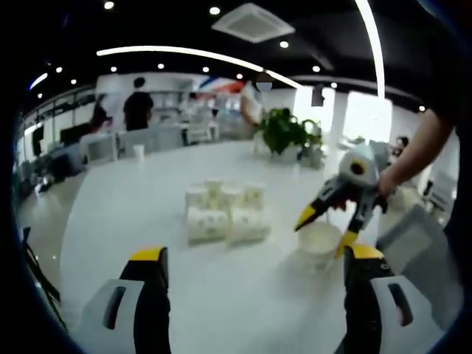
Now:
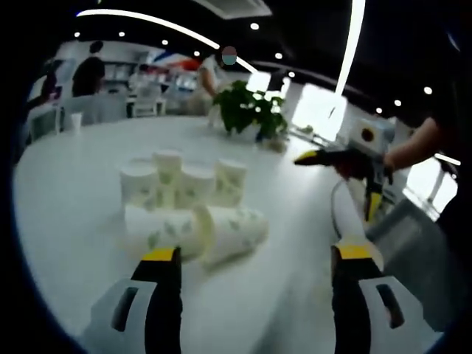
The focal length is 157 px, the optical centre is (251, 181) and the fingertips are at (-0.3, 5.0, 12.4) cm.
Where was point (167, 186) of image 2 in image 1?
[213, 198]
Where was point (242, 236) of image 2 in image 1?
[250, 227]
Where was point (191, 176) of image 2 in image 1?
[226, 193]
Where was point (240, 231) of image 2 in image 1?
[248, 224]
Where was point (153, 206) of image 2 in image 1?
[204, 209]
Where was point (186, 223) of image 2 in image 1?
[220, 217]
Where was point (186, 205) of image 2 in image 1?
[224, 209]
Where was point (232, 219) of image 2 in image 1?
[245, 217]
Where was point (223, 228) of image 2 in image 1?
[238, 221]
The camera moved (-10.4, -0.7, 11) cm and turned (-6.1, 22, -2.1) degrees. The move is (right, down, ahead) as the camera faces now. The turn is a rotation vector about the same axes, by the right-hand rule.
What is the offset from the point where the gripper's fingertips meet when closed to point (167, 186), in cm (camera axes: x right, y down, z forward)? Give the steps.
Match in image 1: (213, 198)
Lens distortion: too large to triangulate
Depth by eye: about 20.6 cm
Right of the camera: about -12.3 cm
Down from the camera: about 0.7 cm
Offset = (right, down, depth) - fingertips = (-12.3, 0.7, 20.6) - (-0.3, 5.0, 12.4) = (-12.0, -4.3, 8.2) cm
Would the fingertips close on that exact spot? no
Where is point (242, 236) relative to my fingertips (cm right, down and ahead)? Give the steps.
Match in image 1: (250, 227)
Lens distortion: small
Without the rotation = (250, 227) rotated by (6.1, -22, 2.1) degrees = (186, 211)
Disparity in x = 186 - 242 = -56 px
Pixels from centre = 186 - 251 = -65 px
Depth = (focal length * move right - pixels from centre * move ahead) / disparity = (157 * (-10.4) - (-65) * 11) / (-56) = (-1632.8 - (-715)) / (-56) = -917.8 / (-56) = 16.4 cm
Right of the camera: about -1.0 cm
Down from the camera: about 5.9 cm
Offset = (right, down, depth) - fingertips = (-1.0, 5.9, 16.4) - (-0.3, 5.0, 12.4) = (-0.7, 0.9, 4.0) cm
Would the fingertips close on that exact spot? no
